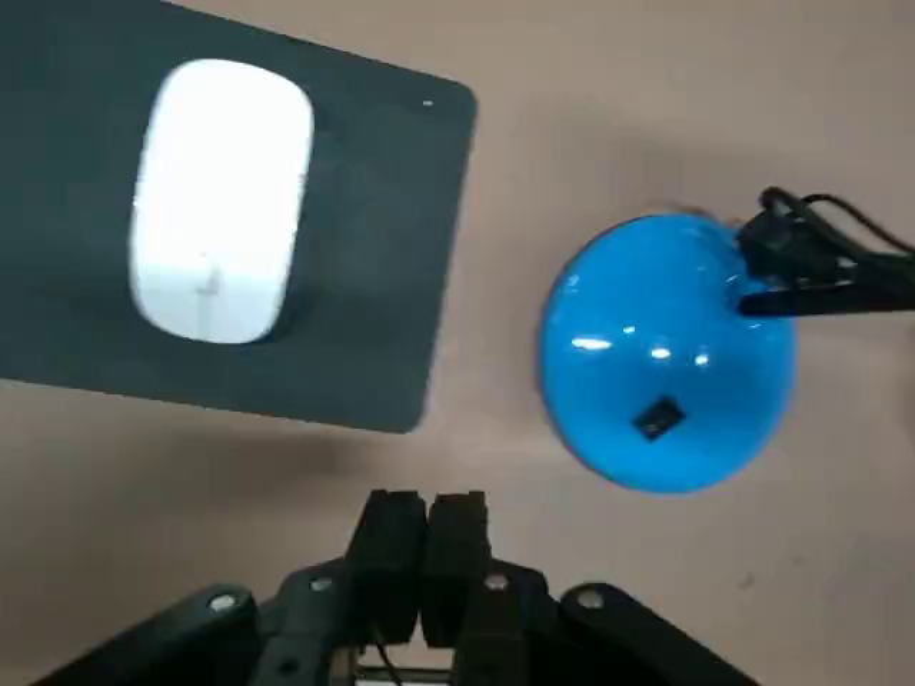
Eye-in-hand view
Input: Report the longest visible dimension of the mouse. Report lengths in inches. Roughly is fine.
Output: 4 in
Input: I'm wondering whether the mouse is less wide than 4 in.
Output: Yes
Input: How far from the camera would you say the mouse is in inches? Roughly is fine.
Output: 8 in
